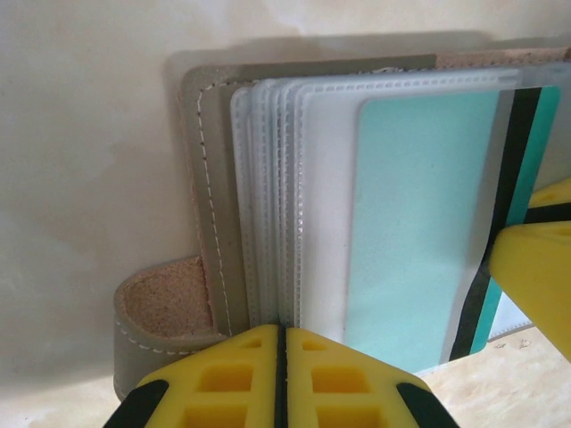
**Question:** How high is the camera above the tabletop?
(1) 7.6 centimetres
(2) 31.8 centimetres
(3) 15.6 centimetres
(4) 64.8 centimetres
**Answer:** (1) 7.6 centimetres

